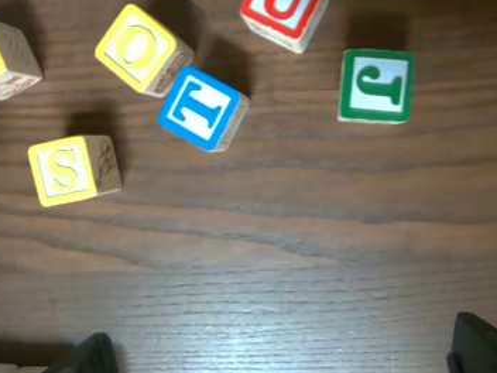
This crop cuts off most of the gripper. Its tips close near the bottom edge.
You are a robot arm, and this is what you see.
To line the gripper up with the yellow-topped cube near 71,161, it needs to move four inches to the left.
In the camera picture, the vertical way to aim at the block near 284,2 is up.
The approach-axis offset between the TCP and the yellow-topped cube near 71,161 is five inches.
